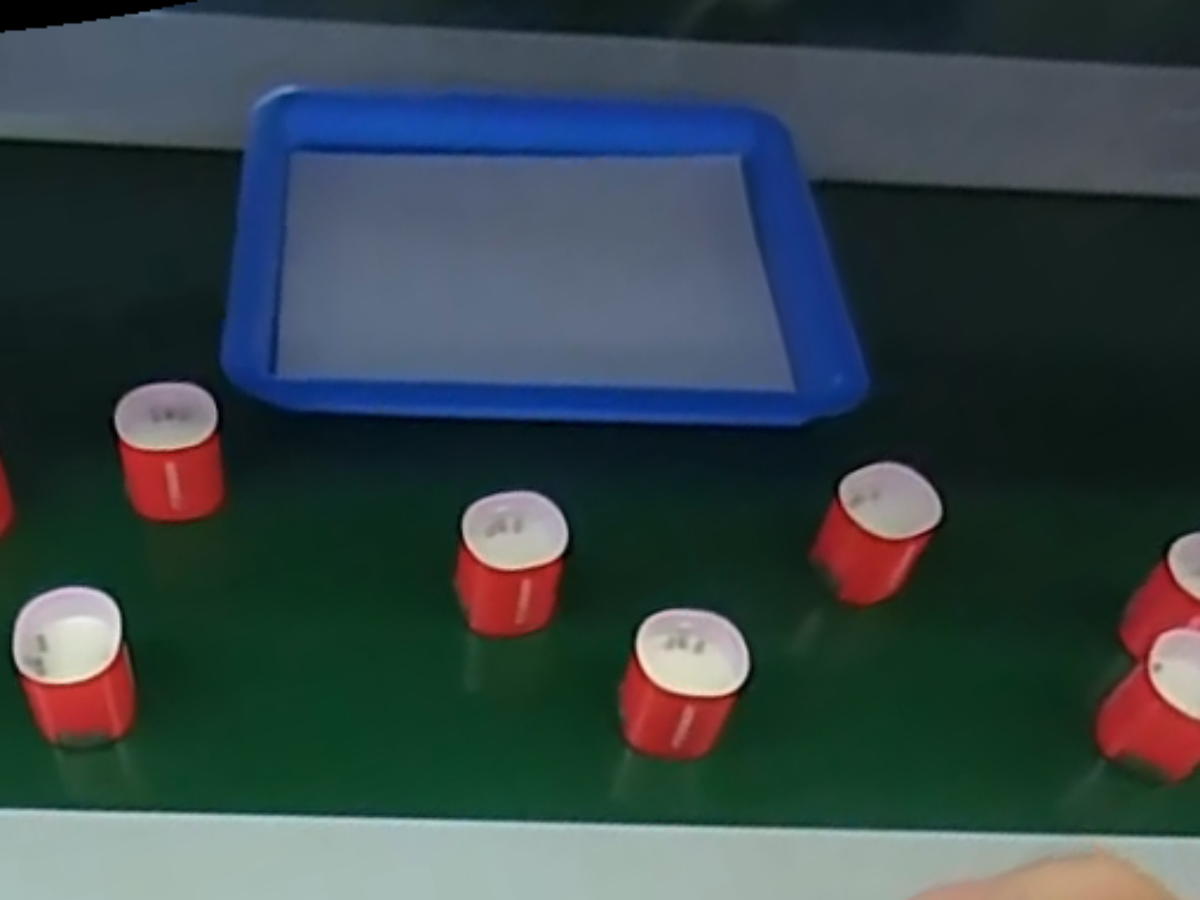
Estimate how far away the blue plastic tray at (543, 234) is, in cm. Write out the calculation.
Edge pixels: (228, 275), (847, 295)
Actual span ~ 23.7 cm
Apparent span = sqrt((847 - 228)**2 + (295 - 275)**2) = 619 px
Focal length ~ 1330 px
Distance from the camera = focal length * actual span / apparent span = 1330 * 23.7 / 619 = 50.9 cm
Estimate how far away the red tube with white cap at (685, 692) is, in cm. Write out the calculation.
Edge pixels: (685, 607), (685, 759)
Actual span ~ 4.3 cm
Apparent span = 759 - 607 = 152 px
Distance from the camera = focal length * actual span / apparent span = 1330 * 4.3 / 152 = 37.6 cm
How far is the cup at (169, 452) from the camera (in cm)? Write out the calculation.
Edge pixels: (169, 381), (169, 522)
Actual span ~ 4.5 cm
Apparent span = 522 - 381 = 141 px
Distance from the camera = focal length * actual span / apparent span = 1330 * 4.5 / 141 = 42.4 cm
